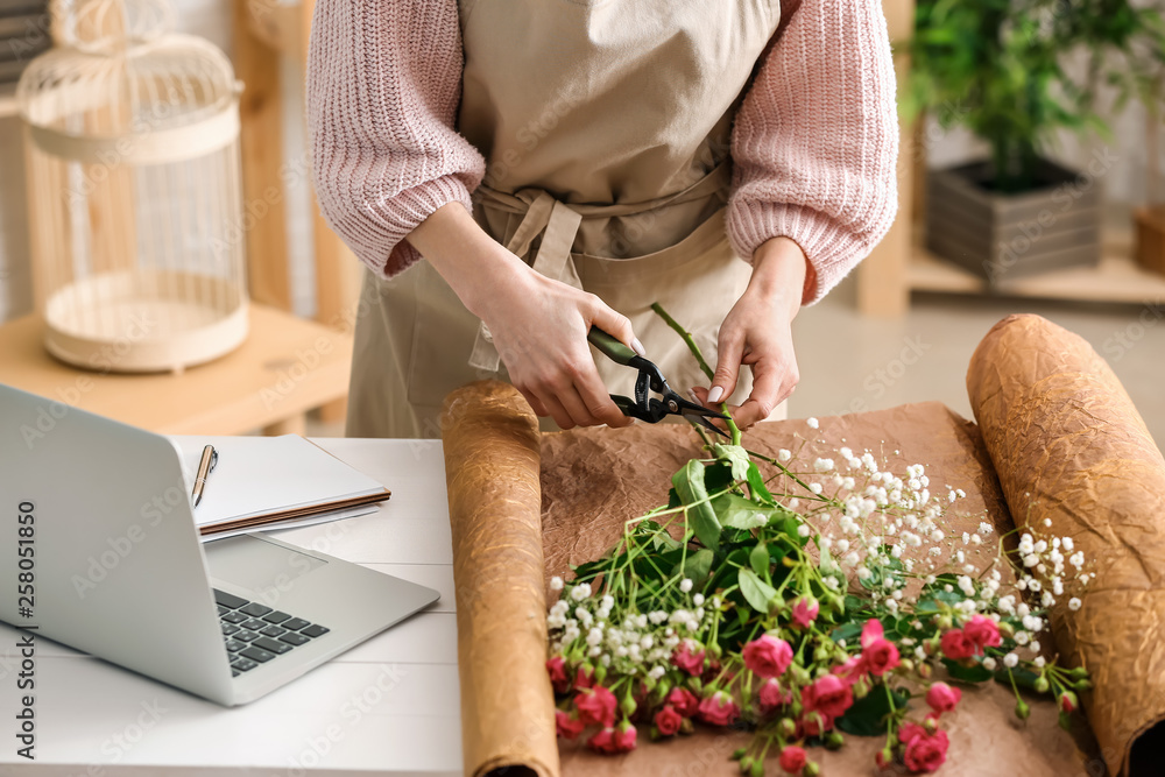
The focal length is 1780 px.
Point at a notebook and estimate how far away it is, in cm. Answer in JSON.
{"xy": [273, 484], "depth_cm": 135.3}
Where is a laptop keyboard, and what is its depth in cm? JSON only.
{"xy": [259, 631], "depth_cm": 118.1}
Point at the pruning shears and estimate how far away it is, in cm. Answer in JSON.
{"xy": [648, 386], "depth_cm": 136.5}
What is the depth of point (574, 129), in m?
1.464
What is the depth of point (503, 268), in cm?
137.5
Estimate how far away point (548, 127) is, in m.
1.457
